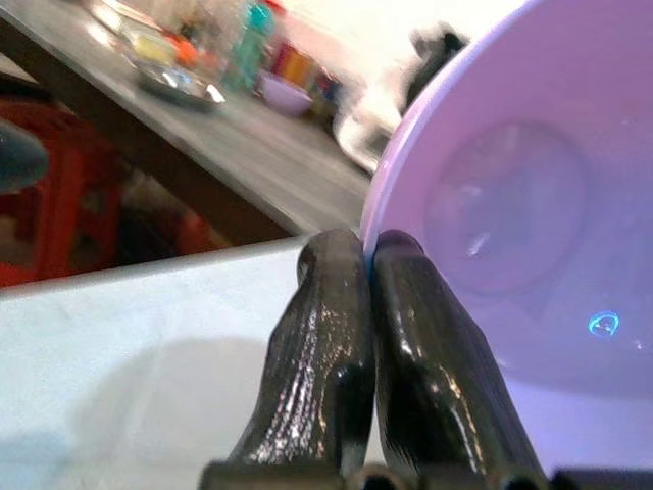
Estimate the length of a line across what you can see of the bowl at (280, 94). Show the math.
Real span: about 11.5 cm
Endpoints: (261, 85), (307, 108)
Span in pixels = sqrt((307 - 261)^2 + (108 - 85)^2) = 51 px
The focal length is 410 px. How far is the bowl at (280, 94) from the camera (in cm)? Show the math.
Distance = focal length * real span / span in pixels = 410 * 11.5 / 51 = 92.5 cm
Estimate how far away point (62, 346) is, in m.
0.160
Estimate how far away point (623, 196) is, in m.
0.140
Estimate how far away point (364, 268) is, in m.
0.077
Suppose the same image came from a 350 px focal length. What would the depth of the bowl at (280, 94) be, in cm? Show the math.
Distance = focal length * real span / span in pixels = 350 * 11.5 / 51 = 78.9 cm
